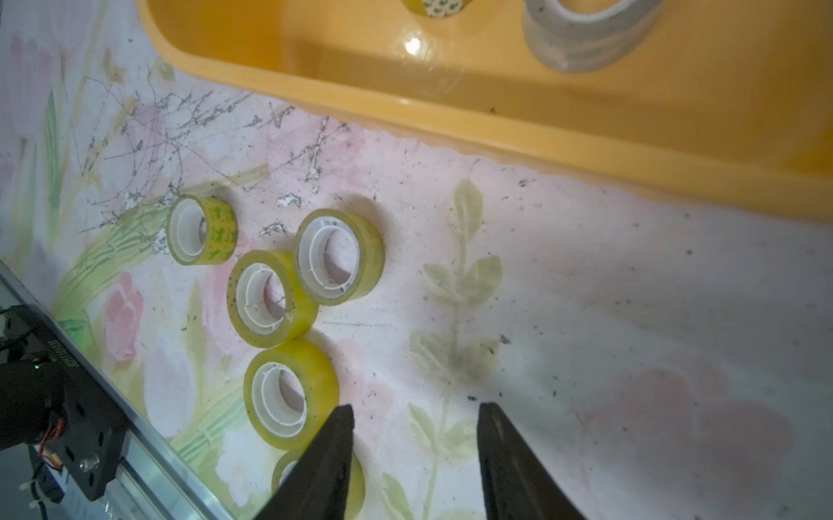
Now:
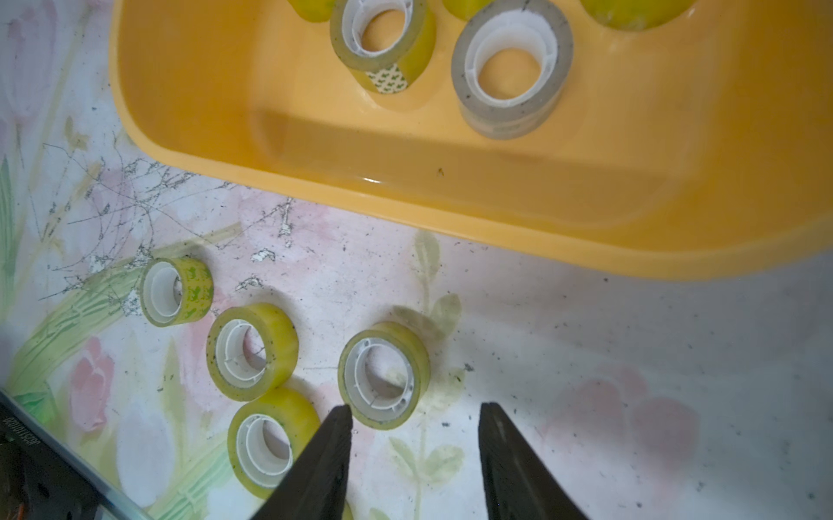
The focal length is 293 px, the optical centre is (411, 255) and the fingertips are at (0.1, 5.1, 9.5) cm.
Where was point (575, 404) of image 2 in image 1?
[630, 394]
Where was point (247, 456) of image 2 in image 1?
[262, 403]
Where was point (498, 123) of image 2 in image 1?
[575, 46]
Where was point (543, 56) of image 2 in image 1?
out of view
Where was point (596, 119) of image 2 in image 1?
[703, 47]
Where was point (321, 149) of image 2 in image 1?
[357, 78]
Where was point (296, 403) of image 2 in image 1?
[313, 356]
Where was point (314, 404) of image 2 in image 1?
[332, 360]
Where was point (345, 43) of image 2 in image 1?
out of view
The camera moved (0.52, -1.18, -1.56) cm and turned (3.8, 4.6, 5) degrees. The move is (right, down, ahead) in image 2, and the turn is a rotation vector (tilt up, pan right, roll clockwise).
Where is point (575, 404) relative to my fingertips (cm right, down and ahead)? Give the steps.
Same point in image 1: (630, 394)
Lens distortion: small
Without the rotation = (630, 394) rotated by (-3.8, -4.6, -5) degrees = (613, 391)
Shift in x = 613 − 575 = 38 px
Pixels from centre = 613 − 411 = 202 px
Depth = (focal length × move right − pixels from centre × move ahead) / shift = (293 × 0.52 − 202 × (-1.56)) / 38 = (152.36 − (-315.12)) / 38 = 467.48 / 38 = 12.3 cm
Right of the camera ≈ 6.9 cm
Down from the camera ≈ 5.8 cm
Offset = (right, down, depth) − fingertips = (6.9, 5.8, 12.3) − (0.1, 5.1, 9.5) = (6.8, 0.7, 2.8) cm
Between the fingers? no
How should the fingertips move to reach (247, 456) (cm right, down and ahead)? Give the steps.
Same point in image 1: (262, 403)
Lens distortion: small
Without the rotation = (262, 403) rotated by (-3.8, -4.6, -5) degrees = (240, 451)
Shift in x = 240 − 247 = -7 px, too small to triangulate
Estimated depth ≈ 15.9 cm
Right of the camera ≈ -8.9 cm
Down from the camera ≈ 10.2 cm
Offset = (right, down, depth) − fingertips = (-8.9, 10.2, 15.9) − (0.1, 5.1, 9.5) = (-9.0, 5.1, 6.4) cm
Between the fingers? no
